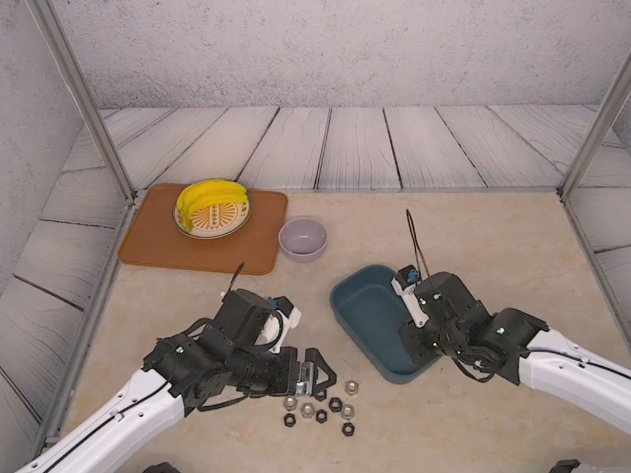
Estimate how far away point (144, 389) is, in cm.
50.6
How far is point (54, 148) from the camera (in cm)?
93.9
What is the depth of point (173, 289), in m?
1.05
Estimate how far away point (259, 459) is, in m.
0.81
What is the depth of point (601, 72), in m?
1.01
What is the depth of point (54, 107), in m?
0.95
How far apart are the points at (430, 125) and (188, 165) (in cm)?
62.1
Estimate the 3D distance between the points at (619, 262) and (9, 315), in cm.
125.0
